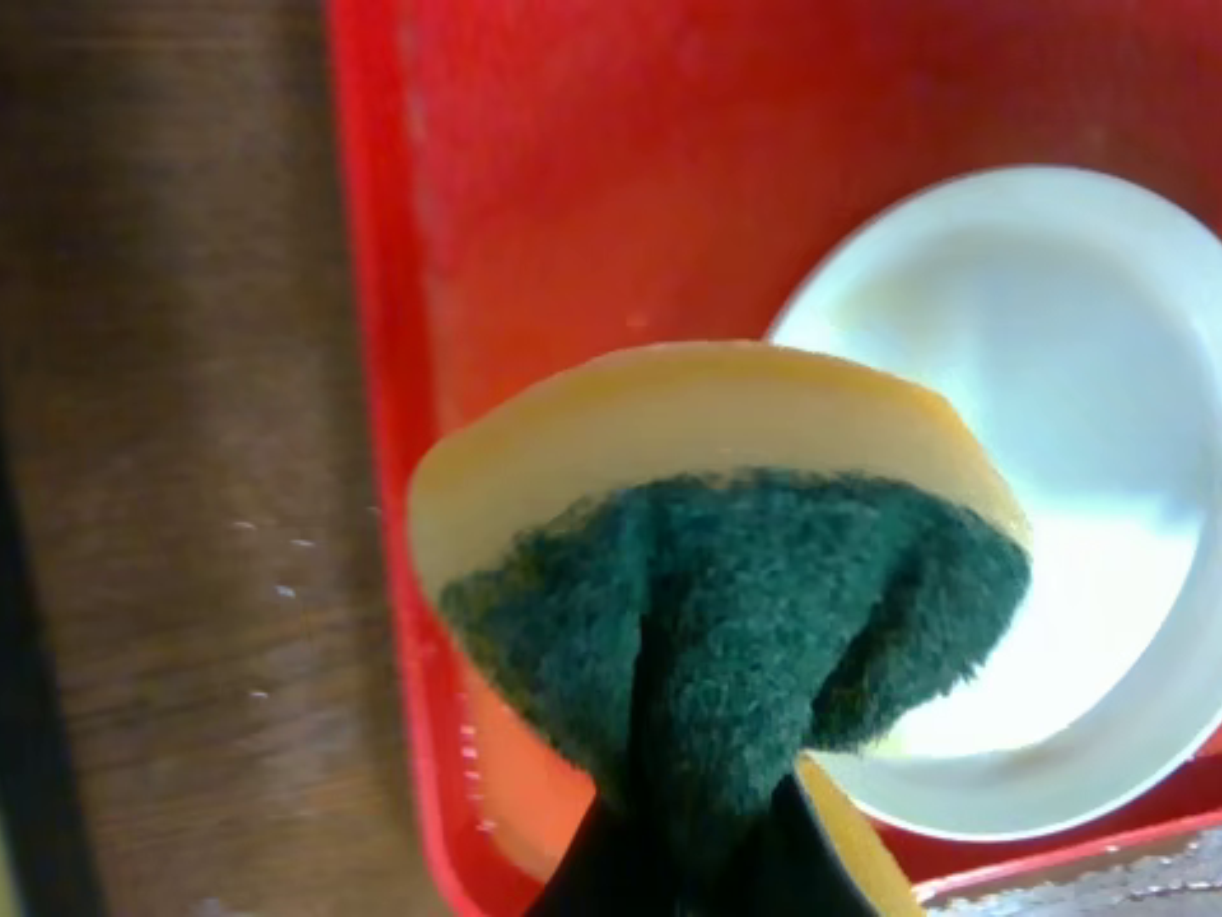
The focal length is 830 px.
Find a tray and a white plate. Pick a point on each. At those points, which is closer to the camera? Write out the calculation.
Tray: pixel (619, 154), depth ≈ 20.8 cm
White plate: pixel (1032, 291), depth ≈ 23.7 cm
Comparison: 20.8 < 23.7
Answer: tray
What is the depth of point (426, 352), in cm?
20.0
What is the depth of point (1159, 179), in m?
0.247
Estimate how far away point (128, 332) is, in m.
0.186
